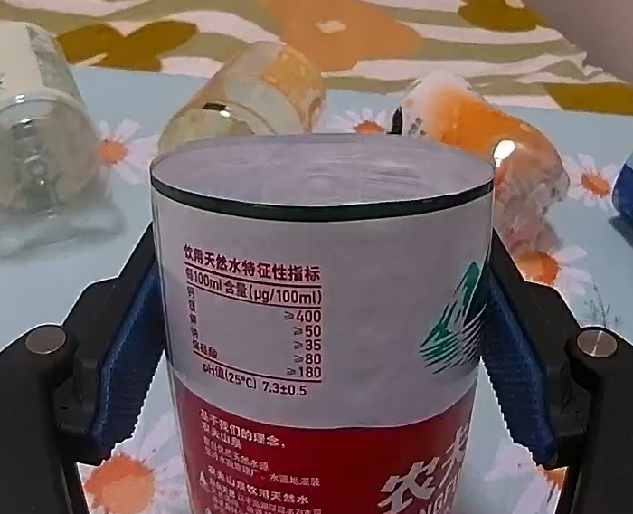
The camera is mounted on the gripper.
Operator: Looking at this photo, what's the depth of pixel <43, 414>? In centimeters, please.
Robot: 6.8 cm
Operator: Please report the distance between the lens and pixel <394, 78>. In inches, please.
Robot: 30.0 in
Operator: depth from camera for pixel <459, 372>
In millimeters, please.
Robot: 92 mm
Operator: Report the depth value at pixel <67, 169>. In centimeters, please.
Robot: 22.5 cm
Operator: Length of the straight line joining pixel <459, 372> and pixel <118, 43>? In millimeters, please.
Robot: 750 mm
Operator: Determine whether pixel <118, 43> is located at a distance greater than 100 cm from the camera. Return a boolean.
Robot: false
